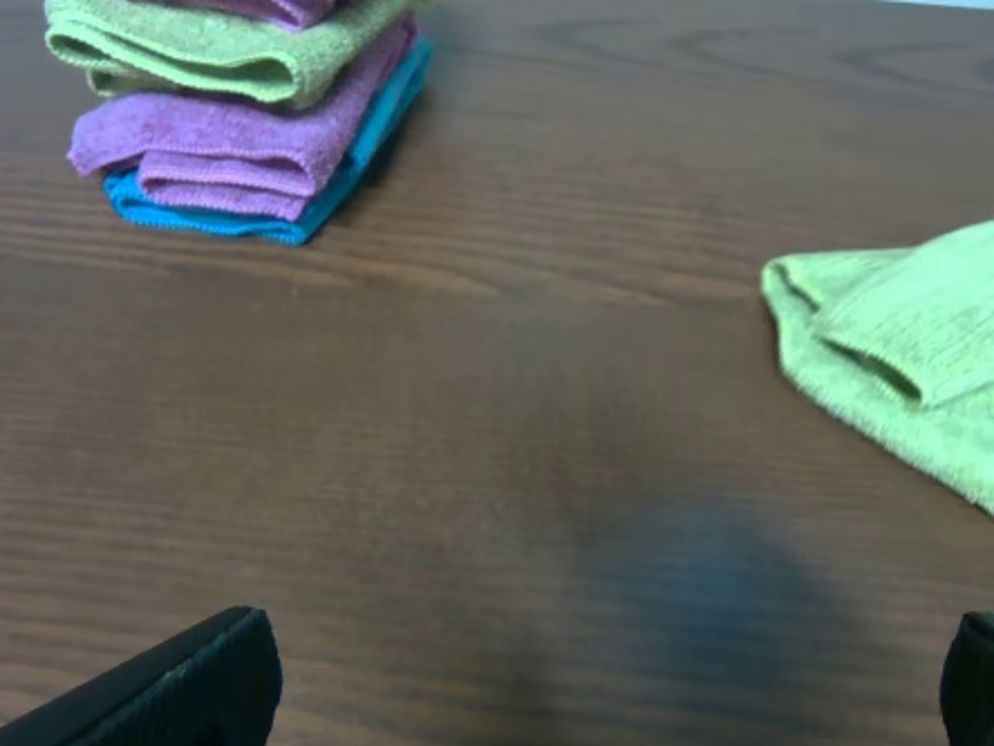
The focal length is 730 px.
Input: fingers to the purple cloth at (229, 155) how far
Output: Estimated at 11.4 inches.
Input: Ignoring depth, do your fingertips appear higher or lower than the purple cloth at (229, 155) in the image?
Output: In the image, the fingertips appear lower than the purple cloth at (229, 155).
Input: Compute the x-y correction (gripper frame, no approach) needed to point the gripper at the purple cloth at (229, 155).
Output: The gripper should go 6.2 inches to the left and 1.1 inches up.
